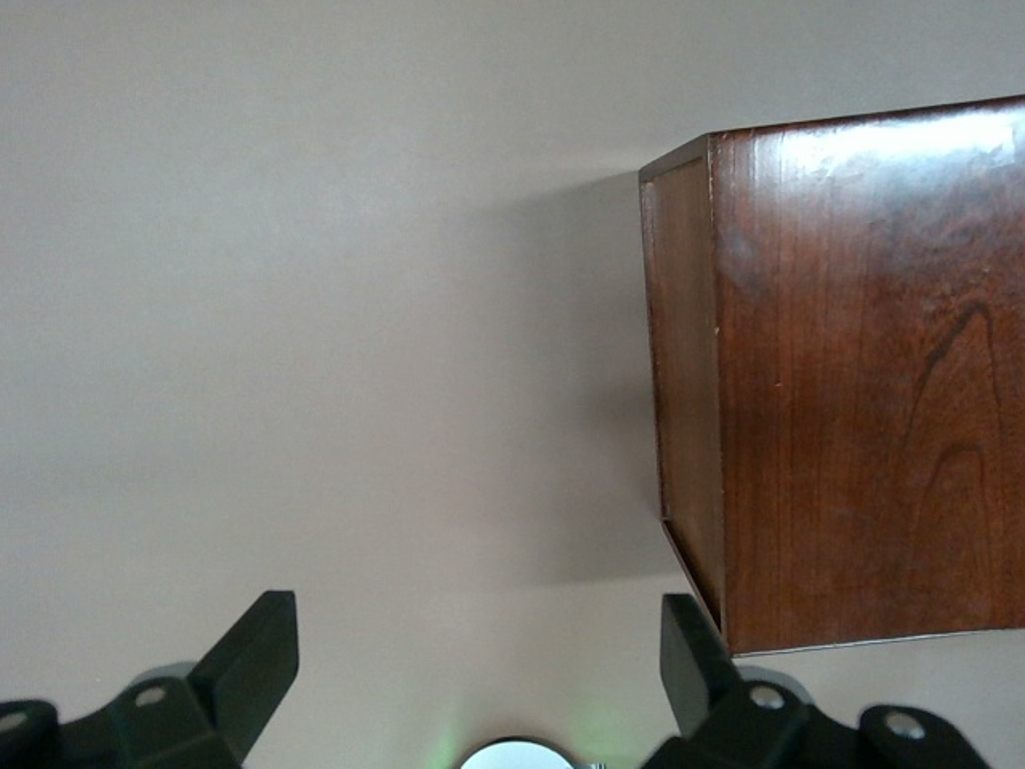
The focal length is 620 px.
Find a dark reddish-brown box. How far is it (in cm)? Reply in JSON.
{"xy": [835, 263], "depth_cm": 36.6}
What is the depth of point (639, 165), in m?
0.55
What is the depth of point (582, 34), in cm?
52.9
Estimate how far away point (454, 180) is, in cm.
55.8
